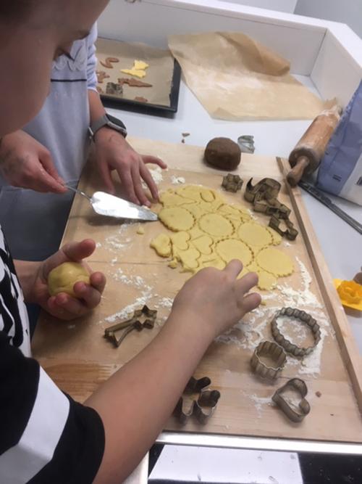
From the camera, how far is the baking tray at pixel (x=154, y=77), in feet? Leave out the unit. 5.8
How far apart, point to point, are the parchment paper at pixel (x=240, y=78) and the baking tray at pixel (x=154, y=77), in feet? Leave out the unit. 0.8
Give me the depth of the parchment paper at pixel (x=240, y=78). Answer in feet. Leave out the unit. 6.1
Now find how far the wooden rolling pin at pixel (x=313, y=144) is from the metal cake server at pixel (x=116, y=206). Answer in feet. Leave out the unit. 1.6
Not the length, the width: how wide is the wooden rolling pin at pixel (x=313, y=144), in feet? Leave out the unit. 0.2
How long would the parchment paper at pixel (x=240, y=78) be if I held it up to a ruler, in feet? Leave out the unit. 1.5
